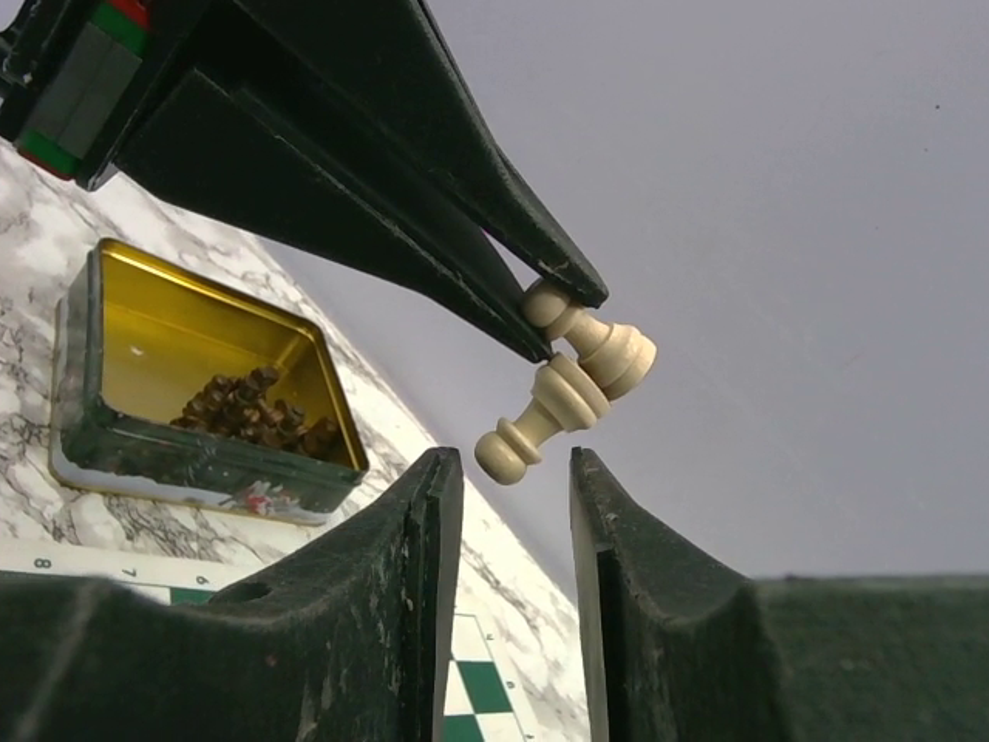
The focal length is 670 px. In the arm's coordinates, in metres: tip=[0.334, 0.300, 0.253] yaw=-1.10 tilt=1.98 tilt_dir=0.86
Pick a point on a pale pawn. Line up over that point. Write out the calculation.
Pale pawn: pixel (567, 408)
Going straight down, the gripper lands at: (513, 460)
Offset right in the image ≈ -0.003 m
Offset up in the image ≈ -0.014 m, ignoring height (the point only appears above the landing spot because of the viewpoint)
Image right, in the arm's axes = (cos(yaw), sin(yaw)) = (cos(-1.10), sin(-1.10)) = (0.454, -0.891)
Image up, in the arm's axes = (-sin(yaw), cos(yaw)) = (0.891, 0.454)
Move = offset right × image right + offset up × image up = -0.003 × (0.454, -0.891) + (-0.014) × (0.891, 0.454) = (-0.014, -0.004) m
Target = tip + move = (0.334, 0.300) + (-0.014, -0.004) = (0.320, 0.296) m
Distance to move = √((-0.014)² + (-0.004)²) = 0.015 m
Lined up before moving (within 0.02 m)? 0.015 < 0.02, so yes
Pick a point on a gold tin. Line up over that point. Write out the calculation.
Gold tin: pixel (158, 328)
Going straight down, the gripper lands at: (513, 460)
Offset right in the image ≈ -0.167 m
Offset up in the image ≈ 0.326 m
Image right, in the arm's axes = (cos(yaw), sin(yaw)) = (cos(-1.10), sin(-1.10)) = (0.454, -0.891)
Image up, in the arm's axes = (-sin(yaw), cos(yaw)) = (0.891, 0.454)
Move = offset right × image right + offset up × image up = -0.167 × (0.454, -0.891) + 0.326 × (0.891, 0.454) = (0.215, 0.297) m
Target = tip + move = (0.334, 0.300) + (0.215, 0.297) = (0.549, 0.597) m
Distance to move = √(0.215² + 0.297²) = 0.367 m
Lined up before moving (within 0.02 m)? 0.367 ≥ 0.02, so no
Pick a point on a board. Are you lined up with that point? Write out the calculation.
Board: pixel (486, 707)
Going straight down, the gripper lands at: (513, 460)
Offset right in the image ≈ 0.159 m, ignoring height (the point only appears left of the landing spot because of the viewpoint)
Offset up in the image ≈ 0.209 m, ignoring height (the point only appears below the landing spot because of the viewpoint)
Image right, in the arm's axes = (cos(yaw), sin(yaw)) = (cos(-1.10), sin(-1.10)) = (0.454, -0.891)
Image up, in the arm's axes = (-sin(yaw), cos(yaw)) = (0.891, 0.454)
Move = offset right × image right + offset up × image up = 0.159 × (0.454, -0.891) + 0.209 × (0.891, 0.454) = (0.258, -0.047) m
Target = tip + move = (0.334, 0.300) + (0.258, -0.047) = (0.592, 0.253) m
Distance to move = √(0.258² + (-0.047)²) = 0.262 m
Lined up (within 0.02 m)? 0.262 ≥ 0.02, so no
